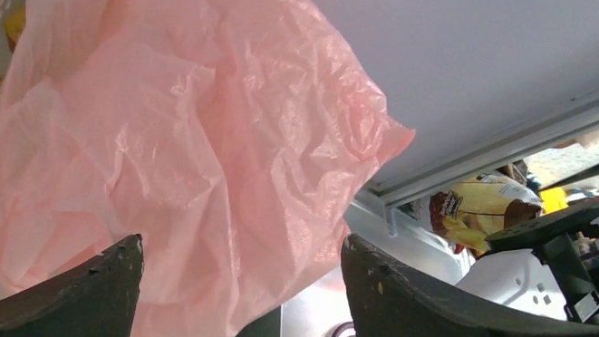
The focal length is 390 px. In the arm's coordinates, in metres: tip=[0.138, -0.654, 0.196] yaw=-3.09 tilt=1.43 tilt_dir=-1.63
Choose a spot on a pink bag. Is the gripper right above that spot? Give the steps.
Pink bag: at (195, 131)
Where the gripper would land: (191, 268)
Gap right in the image ≈ -0.016 m
Gap up in the image ≈ 0.053 m
Image right, in the arm's axes = (cos(yaw), sin(yaw)) = (cos(-3.09), sin(-3.09)) = (-0.999, -0.052)
Image up, in the arm's axes = (-sin(yaw), cos(yaw)) = (0.052, -0.999)
Move = gap right × image right + gap up × image up = -0.016 × (-0.999, -0.052) + 0.053 × (0.052, -0.999) = (0.019, -0.052) m
New position = tip + move = (0.138, -0.654) + (0.019, -0.052) = (0.157, -0.706) m
Length of the move = √(0.019² + (-0.052)²) = 0.055 m
Lined up (within 0.02 m)? 0.055 ≥ 0.02, so no
